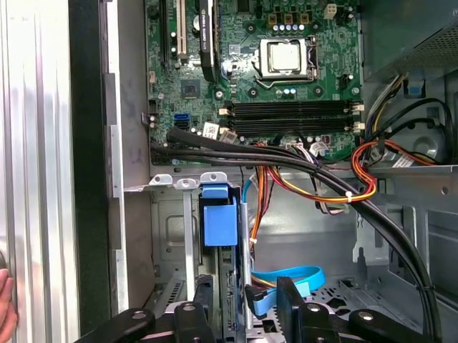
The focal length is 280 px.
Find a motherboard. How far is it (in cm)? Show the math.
Position in the image: (245, 71)
Endpoints: (148, 80), (359, 80)
Size in pixels = 359 - 148 = 211 px
True size ~ 24.2 cm
Distance = focal length * true size / size in pixels = 280 * 24.2 / 211 = 32.1 cm
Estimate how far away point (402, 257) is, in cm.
21.7
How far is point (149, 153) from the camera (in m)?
0.325
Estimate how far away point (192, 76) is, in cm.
32.2
